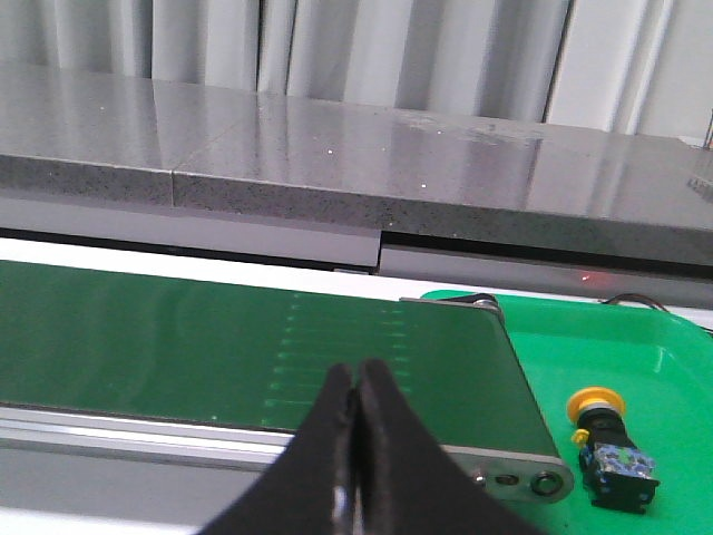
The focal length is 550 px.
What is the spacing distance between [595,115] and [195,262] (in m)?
0.906

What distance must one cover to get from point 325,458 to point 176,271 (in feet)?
1.712

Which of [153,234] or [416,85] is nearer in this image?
[153,234]

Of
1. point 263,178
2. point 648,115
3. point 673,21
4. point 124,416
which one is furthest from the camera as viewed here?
point 648,115

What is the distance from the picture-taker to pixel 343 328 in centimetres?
37.2

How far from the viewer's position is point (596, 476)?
13.35 inches

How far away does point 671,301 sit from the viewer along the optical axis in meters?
0.610

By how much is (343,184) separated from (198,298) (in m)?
0.246

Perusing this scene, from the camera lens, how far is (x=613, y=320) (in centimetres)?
51.6

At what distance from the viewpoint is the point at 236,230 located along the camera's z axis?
23.42 inches

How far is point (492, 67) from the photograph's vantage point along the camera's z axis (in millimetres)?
1113

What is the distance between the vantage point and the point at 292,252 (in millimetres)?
607

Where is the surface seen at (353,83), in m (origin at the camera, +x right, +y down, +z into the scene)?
(0.002, -0.351, 1.126)

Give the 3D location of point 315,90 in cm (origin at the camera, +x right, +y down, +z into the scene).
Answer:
(-7.6, -33.7, 113.3)

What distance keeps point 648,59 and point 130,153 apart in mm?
976

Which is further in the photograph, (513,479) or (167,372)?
(167,372)

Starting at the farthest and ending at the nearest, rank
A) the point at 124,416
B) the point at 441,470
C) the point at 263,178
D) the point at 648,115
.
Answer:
the point at 648,115 → the point at 263,178 → the point at 124,416 → the point at 441,470

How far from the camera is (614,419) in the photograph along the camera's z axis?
37.1 cm

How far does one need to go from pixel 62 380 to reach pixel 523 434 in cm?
24.6

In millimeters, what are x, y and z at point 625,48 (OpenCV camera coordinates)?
(527, -398, 1070)

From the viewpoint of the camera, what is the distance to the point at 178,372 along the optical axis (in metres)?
0.310

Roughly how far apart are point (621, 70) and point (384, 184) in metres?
0.744

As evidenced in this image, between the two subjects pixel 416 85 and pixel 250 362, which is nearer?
pixel 250 362
